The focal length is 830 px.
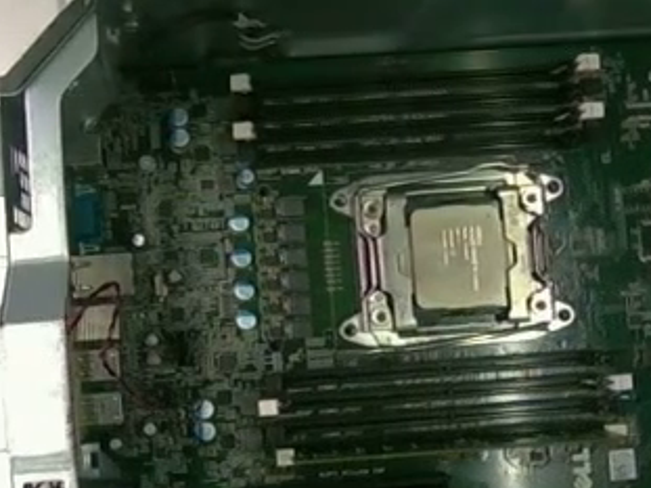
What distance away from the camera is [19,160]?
0.214 metres

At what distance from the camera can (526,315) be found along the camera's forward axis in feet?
1.221

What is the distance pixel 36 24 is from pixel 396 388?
0.221 meters

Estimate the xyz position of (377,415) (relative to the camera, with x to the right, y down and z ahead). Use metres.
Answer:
(0.022, 0.074, 0.359)

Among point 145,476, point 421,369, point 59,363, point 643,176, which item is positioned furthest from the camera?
point 643,176

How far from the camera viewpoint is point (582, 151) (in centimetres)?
38.8

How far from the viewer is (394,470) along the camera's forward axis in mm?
359

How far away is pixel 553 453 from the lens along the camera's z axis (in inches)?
14.69

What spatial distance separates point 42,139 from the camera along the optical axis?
8.49 inches

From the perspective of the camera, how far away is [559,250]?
38.2cm

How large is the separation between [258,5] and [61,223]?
127 millimetres

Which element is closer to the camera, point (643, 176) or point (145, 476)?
point (145, 476)

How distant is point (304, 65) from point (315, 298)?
0.101m

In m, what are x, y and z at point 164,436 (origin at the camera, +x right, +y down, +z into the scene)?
(-0.068, 0.082, 0.344)

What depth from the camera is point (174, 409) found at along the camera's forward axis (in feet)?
1.133

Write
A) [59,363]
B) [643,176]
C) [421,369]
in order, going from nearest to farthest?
[59,363], [421,369], [643,176]

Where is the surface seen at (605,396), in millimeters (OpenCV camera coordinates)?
(118, 66, 371)

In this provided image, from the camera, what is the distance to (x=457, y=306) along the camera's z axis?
0.364m

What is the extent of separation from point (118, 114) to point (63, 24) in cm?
14.2

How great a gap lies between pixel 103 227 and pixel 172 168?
0.039 meters

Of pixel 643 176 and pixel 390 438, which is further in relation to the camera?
pixel 643 176

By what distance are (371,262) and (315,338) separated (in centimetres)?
4.0
